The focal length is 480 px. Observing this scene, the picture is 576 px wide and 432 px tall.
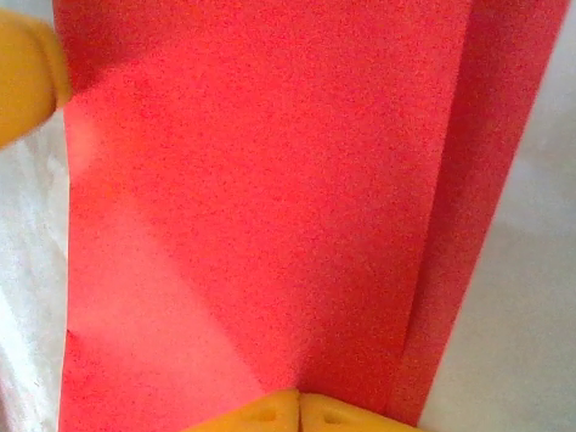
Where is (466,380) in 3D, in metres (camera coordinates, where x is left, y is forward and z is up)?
(-0.026, 0.067, -0.024)

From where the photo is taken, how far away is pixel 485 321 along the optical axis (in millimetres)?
64

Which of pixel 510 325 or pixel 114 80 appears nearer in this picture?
pixel 510 325

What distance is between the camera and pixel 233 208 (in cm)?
9.0

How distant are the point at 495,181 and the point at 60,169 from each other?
0.404 feet

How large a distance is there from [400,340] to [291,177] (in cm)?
3.2

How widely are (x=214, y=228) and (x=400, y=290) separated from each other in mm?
40

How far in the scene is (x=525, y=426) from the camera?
0.206 ft

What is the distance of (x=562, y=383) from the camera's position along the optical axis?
0.059m

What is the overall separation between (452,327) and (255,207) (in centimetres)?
3.9

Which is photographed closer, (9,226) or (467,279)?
(467,279)

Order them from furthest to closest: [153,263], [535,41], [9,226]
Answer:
[9,226], [153,263], [535,41]

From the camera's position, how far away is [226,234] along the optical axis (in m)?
0.093

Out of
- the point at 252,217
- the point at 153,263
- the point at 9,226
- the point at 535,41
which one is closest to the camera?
the point at 535,41

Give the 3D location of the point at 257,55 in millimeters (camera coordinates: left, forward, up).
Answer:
(5, 79, 26)

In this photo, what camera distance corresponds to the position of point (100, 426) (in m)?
0.143

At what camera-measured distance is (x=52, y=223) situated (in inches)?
5.98

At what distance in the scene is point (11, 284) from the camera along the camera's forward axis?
0.624 feet

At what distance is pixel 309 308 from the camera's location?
8.3cm

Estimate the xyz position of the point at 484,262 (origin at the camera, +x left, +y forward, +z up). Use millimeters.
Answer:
(-26, 63, -6)

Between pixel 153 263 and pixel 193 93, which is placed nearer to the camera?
pixel 193 93

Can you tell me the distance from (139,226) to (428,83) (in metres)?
0.073
